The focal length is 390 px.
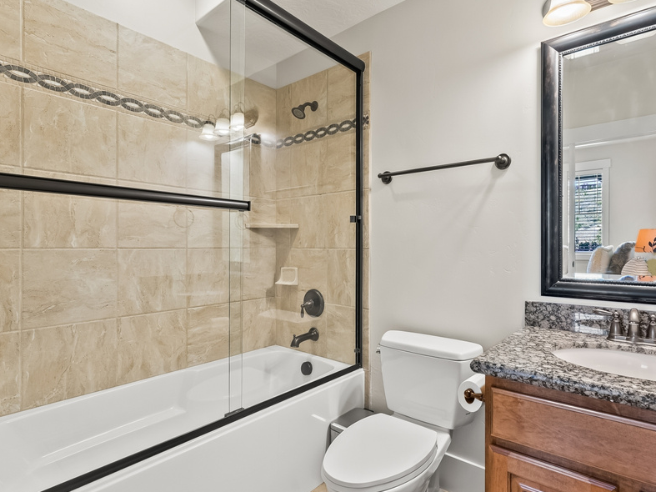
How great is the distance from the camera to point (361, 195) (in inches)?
83.1

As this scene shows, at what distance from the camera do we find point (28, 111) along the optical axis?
1.54 m

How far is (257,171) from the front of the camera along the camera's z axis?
5.81 ft

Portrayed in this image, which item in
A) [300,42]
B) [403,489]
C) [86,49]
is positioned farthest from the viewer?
[300,42]

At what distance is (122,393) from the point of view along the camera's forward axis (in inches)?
70.5

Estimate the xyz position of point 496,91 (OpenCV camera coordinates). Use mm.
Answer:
(713, -653, 1566)

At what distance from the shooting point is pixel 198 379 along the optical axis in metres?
1.87

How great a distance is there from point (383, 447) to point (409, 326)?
1.98 feet

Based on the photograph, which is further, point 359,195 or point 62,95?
point 359,195

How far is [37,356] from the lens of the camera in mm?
1603

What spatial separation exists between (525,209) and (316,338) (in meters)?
1.16

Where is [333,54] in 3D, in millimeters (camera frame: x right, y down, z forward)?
(31, -985, 1979)

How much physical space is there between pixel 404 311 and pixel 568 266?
79cm

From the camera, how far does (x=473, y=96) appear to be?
1645 millimetres

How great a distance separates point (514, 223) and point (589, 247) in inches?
11.1

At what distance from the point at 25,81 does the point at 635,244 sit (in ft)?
7.42

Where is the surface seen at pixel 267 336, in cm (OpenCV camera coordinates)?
(-27, 42, 184)

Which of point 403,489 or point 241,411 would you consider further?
point 241,411

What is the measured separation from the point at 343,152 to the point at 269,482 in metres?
1.56

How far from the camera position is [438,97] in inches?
69.6

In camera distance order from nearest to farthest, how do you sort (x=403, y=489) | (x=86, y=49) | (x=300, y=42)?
1. (x=403, y=489)
2. (x=86, y=49)
3. (x=300, y=42)

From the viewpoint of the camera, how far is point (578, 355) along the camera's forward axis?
46.8 inches
